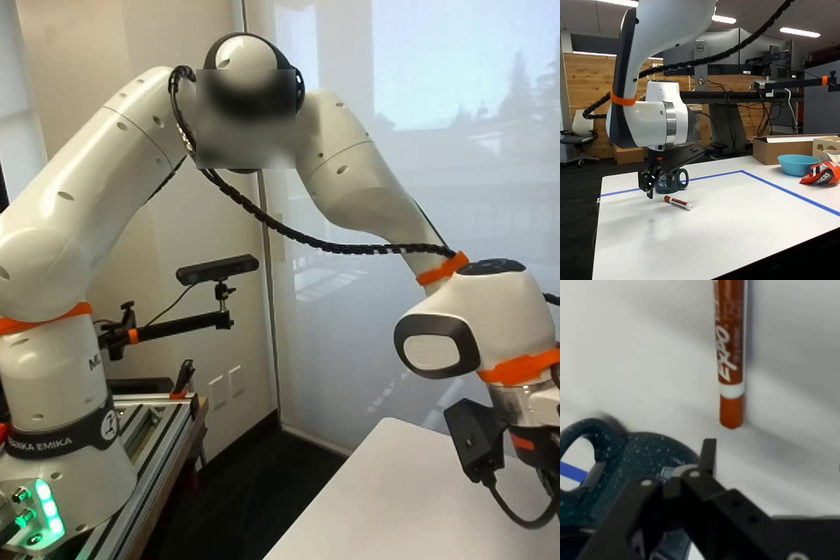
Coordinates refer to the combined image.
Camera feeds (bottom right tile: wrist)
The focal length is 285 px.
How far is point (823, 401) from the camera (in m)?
0.188
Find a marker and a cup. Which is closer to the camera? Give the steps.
Marker: at (730, 346), depth ≈ 15.8 cm
Cup: at (649, 455), depth ≈ 20.7 cm
Compare the depths: 15.8 < 20.7
Closer: marker
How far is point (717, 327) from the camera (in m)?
0.154
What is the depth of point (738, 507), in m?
0.091
